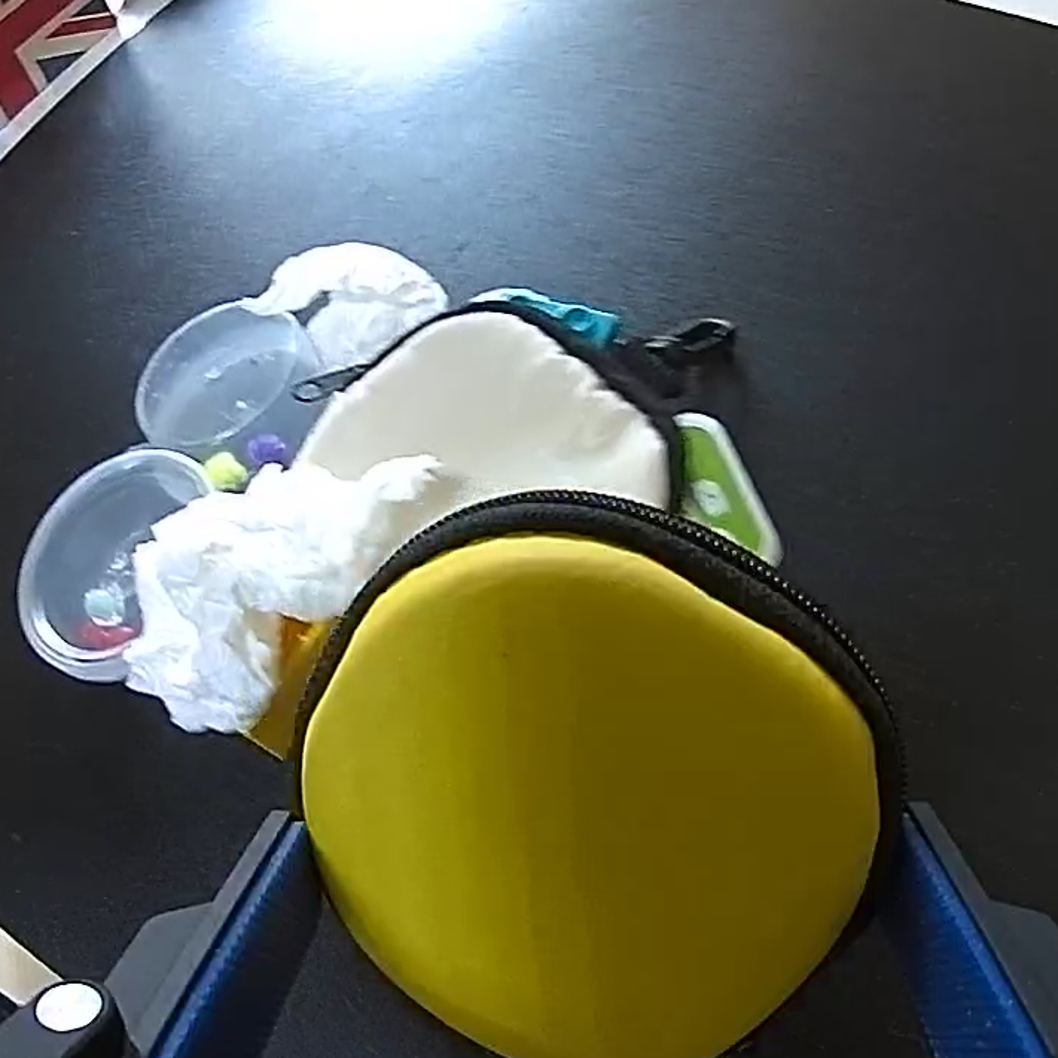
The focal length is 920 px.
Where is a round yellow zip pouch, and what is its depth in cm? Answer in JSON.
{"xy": [594, 790], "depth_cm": 9.9}
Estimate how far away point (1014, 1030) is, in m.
0.071
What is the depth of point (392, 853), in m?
0.106
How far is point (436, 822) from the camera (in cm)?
10.3
